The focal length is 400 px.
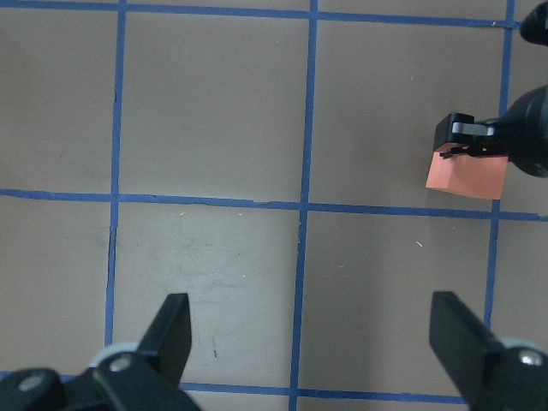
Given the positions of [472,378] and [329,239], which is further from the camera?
[329,239]

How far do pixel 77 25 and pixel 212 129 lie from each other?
0.214m

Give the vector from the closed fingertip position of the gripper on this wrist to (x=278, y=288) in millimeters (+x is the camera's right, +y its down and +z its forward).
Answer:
(-14, 69, 348)

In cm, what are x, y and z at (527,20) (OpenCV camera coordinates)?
(19.0, -14.2, 30.8)

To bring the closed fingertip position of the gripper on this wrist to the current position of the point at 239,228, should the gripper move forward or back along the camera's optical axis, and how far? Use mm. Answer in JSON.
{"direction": "forward", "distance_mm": 347}

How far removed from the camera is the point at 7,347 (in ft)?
1.687

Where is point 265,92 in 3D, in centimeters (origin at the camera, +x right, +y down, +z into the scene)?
(-2.0, -14.0, 50.0)

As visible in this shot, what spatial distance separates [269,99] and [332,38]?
0.109 metres

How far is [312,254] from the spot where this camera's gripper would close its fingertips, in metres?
0.348

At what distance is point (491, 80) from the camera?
0.496 m

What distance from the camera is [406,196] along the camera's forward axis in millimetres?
502

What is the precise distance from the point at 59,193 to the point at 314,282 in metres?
0.343

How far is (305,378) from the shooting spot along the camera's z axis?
0.510 m

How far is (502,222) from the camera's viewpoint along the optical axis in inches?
19.75

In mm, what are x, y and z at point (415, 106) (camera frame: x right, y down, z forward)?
(168, -122, 499)

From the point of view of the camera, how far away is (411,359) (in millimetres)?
508

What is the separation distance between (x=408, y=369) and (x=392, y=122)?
0.313 meters

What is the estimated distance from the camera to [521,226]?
502mm

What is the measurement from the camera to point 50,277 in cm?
51.1

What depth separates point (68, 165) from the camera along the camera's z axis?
50.6cm

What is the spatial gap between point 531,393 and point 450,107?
0.472 m

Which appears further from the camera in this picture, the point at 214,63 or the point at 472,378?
the point at 214,63

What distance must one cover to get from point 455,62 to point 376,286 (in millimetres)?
296

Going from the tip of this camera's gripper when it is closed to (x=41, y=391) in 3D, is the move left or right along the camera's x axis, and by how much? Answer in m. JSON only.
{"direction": "left", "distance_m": 0.065}

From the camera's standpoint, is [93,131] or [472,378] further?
[93,131]
